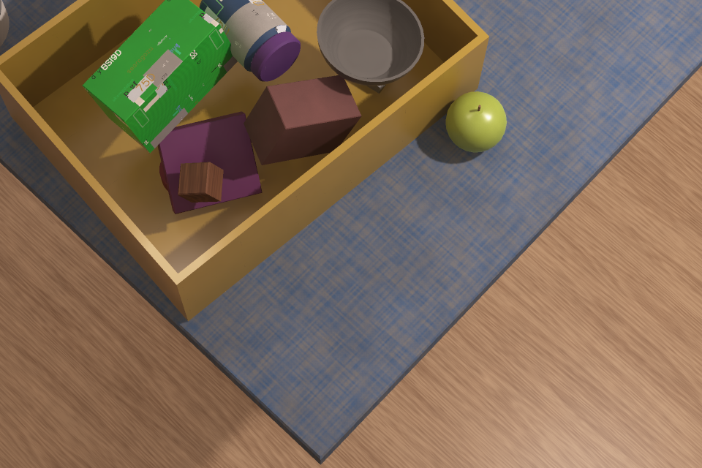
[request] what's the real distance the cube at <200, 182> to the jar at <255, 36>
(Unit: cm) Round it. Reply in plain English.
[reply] About 15 cm, straight-line.
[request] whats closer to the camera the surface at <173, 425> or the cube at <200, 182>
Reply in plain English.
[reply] The cube at <200, 182> sits closer.
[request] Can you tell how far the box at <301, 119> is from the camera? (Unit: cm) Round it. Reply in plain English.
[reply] Around 143 cm.
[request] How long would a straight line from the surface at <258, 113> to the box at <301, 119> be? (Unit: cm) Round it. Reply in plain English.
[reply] Approximately 5 cm.
